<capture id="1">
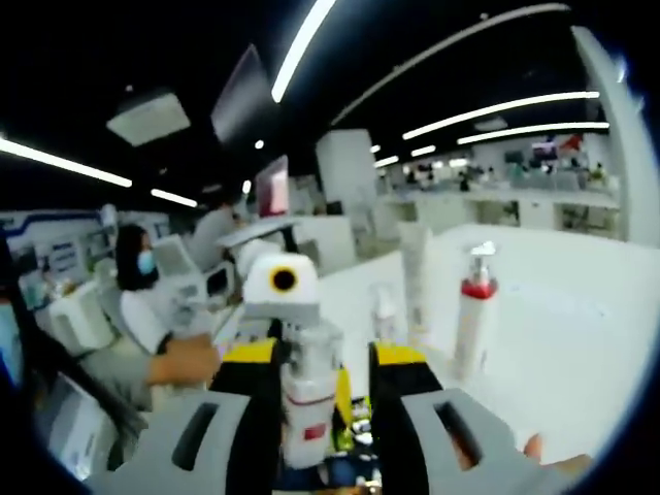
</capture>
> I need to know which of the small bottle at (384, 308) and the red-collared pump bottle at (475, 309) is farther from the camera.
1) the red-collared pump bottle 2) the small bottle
2
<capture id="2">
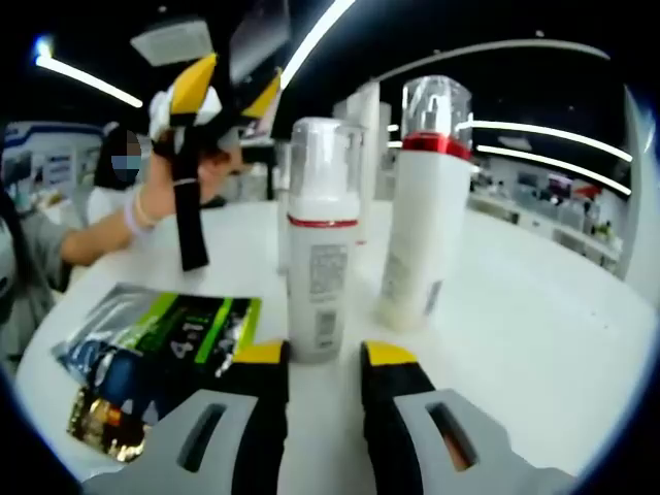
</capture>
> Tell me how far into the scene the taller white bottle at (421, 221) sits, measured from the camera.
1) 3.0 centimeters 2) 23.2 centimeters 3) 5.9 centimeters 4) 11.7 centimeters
4
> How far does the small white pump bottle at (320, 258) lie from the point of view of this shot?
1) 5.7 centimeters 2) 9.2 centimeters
2
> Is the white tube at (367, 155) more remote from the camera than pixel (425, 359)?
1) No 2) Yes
2
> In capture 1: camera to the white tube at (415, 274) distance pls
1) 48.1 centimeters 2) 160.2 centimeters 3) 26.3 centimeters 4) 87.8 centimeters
3
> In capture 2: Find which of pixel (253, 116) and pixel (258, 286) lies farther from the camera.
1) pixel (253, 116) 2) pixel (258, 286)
2
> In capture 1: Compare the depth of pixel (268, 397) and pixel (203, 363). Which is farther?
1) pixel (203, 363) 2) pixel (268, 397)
1
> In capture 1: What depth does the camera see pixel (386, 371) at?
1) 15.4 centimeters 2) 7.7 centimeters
2
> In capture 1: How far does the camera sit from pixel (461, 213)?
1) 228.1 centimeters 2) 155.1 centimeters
1
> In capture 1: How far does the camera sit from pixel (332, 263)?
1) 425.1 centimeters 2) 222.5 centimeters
2
